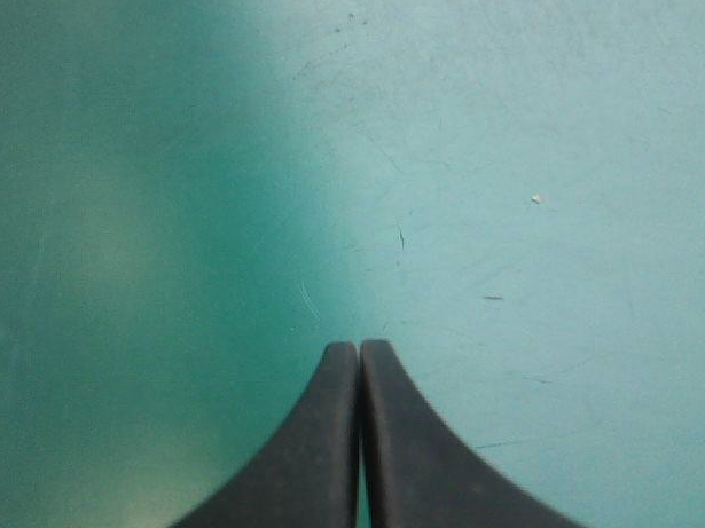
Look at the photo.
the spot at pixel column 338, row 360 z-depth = 10.7 cm
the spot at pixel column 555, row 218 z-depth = 27.1 cm
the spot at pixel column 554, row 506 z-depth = 23.0 cm
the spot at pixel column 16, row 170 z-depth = 31.1 cm
